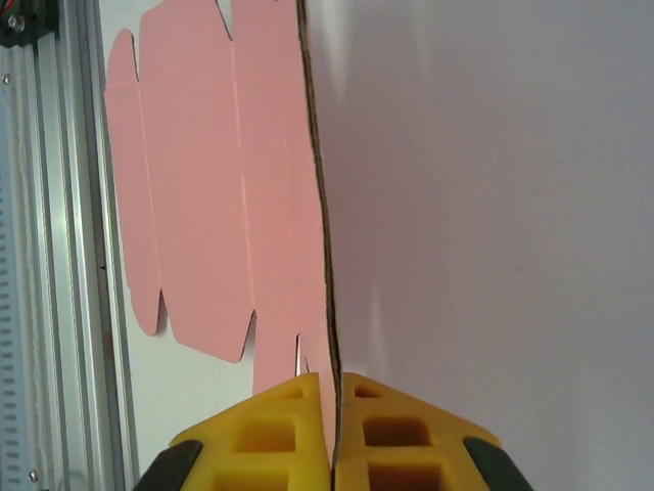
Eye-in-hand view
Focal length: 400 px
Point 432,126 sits 21.3 cm from the camera.
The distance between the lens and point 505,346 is 19.7 cm.
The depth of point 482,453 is 6.1 cm.
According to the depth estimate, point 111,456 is 30.9 cm from the camera.
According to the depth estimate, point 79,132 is 32.9 cm from the camera.
